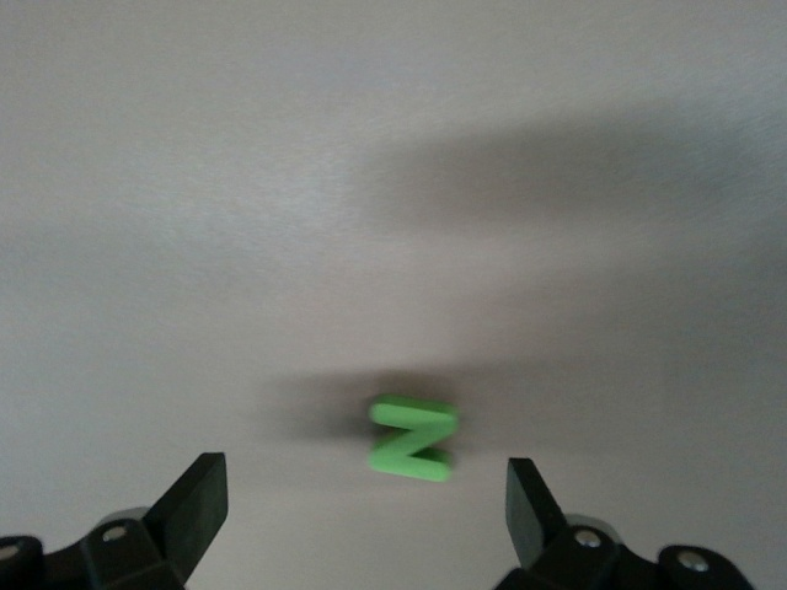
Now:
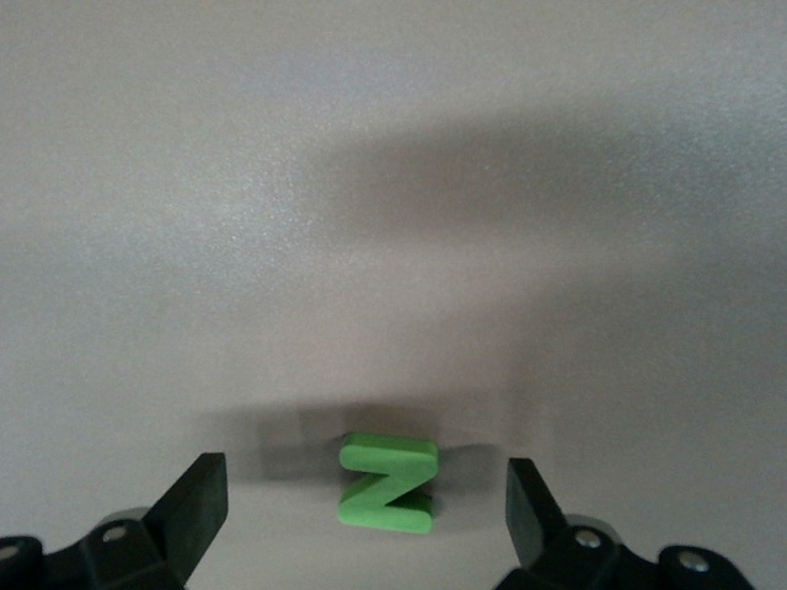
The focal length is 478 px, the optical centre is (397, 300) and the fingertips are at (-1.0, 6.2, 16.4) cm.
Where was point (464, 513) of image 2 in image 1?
[479, 466]
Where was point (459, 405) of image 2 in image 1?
[475, 374]
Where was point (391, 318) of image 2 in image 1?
[419, 299]
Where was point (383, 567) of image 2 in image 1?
[406, 509]
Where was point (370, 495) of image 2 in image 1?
[397, 447]
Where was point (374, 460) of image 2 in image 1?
[401, 417]
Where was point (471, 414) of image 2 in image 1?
[487, 383]
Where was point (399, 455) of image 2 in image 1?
[423, 414]
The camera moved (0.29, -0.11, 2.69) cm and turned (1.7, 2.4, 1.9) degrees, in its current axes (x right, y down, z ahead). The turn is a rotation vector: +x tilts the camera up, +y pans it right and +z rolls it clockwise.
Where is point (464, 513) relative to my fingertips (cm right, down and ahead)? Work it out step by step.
Match in image 1: (479, 466)
Lens distortion: small
Corrected for the turn = (479, 466) rotated by (-1.7, -2.4, -1.9) degrees = (465, 478)
Parallax in y = 478 − 513 = -35 px
Pixels from centre = 478 − 300 = 178 px
Depth = (focal length × move down − pixels from centre × move ahead) ÷ parallax = (478 × (-0.11) − 178 × 2.69) ÷ (-35) = (-52.58 − 478.82) ÷ (-35) = -531.4 ÷ (-35) = 15.2 cm
Right of the camera = (x − centre x) × depth ÷ focal length = (464 − 397) × 15.2 ÷ 478 = 2.1 cm
Down from the camera = (y − centre y) × depth ÷ focal length = (513 − 300) × 15.2 ÷ 478 = 6.8 cm
Offset = (right, down, depth) − fingertips = (2.1, 6.8, 15.2) − (-1.0, 6.2, 16.4) = (3.1, 0.6, -1.2) cm
Between the fingers? maybe
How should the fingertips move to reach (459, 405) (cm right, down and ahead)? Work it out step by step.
Match in image 1: (475, 374)
Lens distortion: small
Corrected for the turn = (475, 374) rotated by (-1.7, -2.4, -1.9) degrees = (458, 386)
Parallax in y = 386 − 405 = -19 px
Pixels from centre = 386 − 300 = 86 px
Depth = (focal length × move down − pixels from centre × move ahead) ÷ parallax = (478 × (-0.11) − 86 × 2.69) ÷ (-19) = (-52.58 − 231.34) ÷ (-19) = -283.92 ÷ (-19) = 14.9 cm
Right of the camera = (x − centre x) × depth ÷ focal length = (459 − 397) × 14.9 ÷ 478 = 1.9 cm
Down from the camera = (y − centre y) × depth ÷ focal length = (405 − 300) × 14.9 ÷ 478 = 3.3 cm
Offset = (right, down, depth) − fingertips = (1.9, 3.3, 14.9) − (-1.0, 6.2, 16.4) = (2.9, -2.9, -1.5) cm
Between the fingers? no
